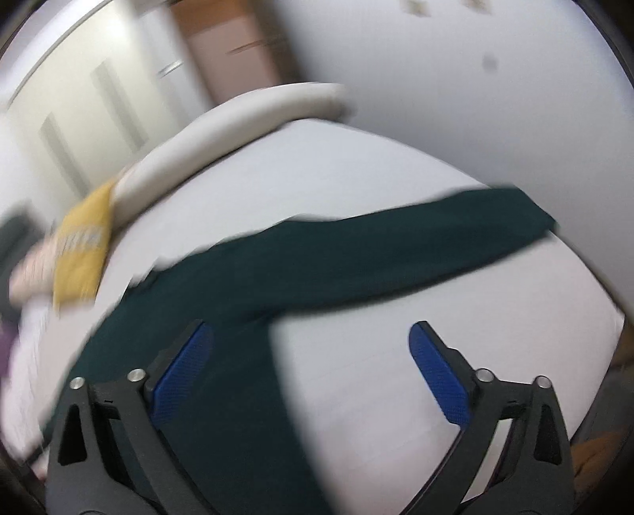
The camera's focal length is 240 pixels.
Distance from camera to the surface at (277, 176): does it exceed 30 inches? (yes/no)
No
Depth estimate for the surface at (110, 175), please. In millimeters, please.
Depth: 1633 millimeters.
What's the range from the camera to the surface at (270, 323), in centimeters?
I'd estimate 24.0 centimeters.
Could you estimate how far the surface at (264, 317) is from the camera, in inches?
About 9.7 inches from the camera.
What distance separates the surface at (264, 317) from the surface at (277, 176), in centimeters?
Somewhere around 30.2 centimeters.
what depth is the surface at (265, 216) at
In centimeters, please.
Around 37.5 centimeters.
